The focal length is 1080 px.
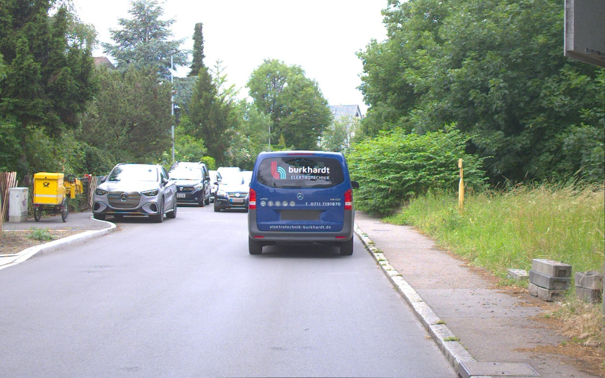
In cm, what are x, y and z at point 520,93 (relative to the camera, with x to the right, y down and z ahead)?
(675, -279, 3313)

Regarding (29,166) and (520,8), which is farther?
(520,8)

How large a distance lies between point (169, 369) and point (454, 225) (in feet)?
49.6

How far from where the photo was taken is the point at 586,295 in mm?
10976

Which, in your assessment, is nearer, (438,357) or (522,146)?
(438,357)

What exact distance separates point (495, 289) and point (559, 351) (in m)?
4.61

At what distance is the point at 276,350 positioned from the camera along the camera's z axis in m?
9.24

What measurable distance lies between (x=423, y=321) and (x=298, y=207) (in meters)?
7.12

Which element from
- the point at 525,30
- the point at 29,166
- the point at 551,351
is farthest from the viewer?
the point at 525,30

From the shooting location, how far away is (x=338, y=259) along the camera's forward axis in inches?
732

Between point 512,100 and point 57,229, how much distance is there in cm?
1594

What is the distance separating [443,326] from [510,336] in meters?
0.82

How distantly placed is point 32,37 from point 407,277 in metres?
17.9

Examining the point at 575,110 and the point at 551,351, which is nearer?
the point at 551,351

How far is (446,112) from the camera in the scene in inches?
1483

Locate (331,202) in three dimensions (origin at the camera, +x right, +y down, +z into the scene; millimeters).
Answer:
(518, 281, 18013)

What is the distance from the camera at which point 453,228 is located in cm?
2267

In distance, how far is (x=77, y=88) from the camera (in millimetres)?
30091

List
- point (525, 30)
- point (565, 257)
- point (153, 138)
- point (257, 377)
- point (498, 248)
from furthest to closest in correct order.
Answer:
point (153, 138) → point (525, 30) → point (498, 248) → point (565, 257) → point (257, 377)

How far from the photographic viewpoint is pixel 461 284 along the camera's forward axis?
13891 millimetres

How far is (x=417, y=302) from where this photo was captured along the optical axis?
1212 cm

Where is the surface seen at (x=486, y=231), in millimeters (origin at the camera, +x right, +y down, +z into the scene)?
(3535, 881, 20455)

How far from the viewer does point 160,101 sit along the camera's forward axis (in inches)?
1865
